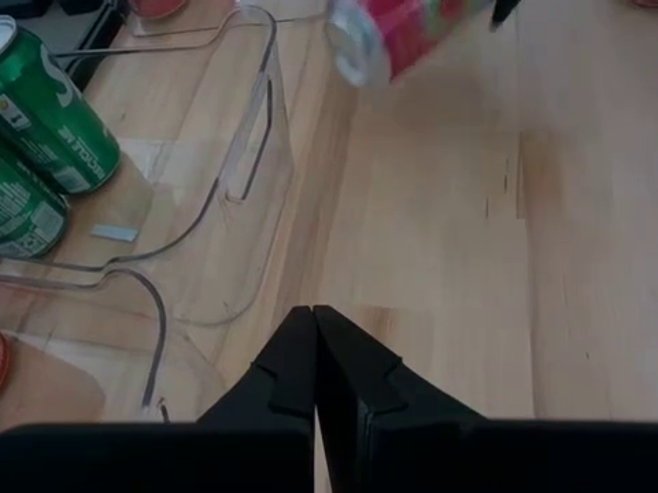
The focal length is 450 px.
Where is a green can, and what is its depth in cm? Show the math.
Position in the image: (17, 89)
Edges: (4, 134), (64, 74)
Apparent span = sqrt((64 - 4)**2 + (134 - 74)**2) = 85 px
Real span ~ 5.7 cm
Distance = focal length * real span / apparent span = 450 * 5.7 / 85 = 30.2 cm
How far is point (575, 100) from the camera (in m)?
0.292
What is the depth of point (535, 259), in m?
0.247
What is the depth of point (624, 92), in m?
0.285
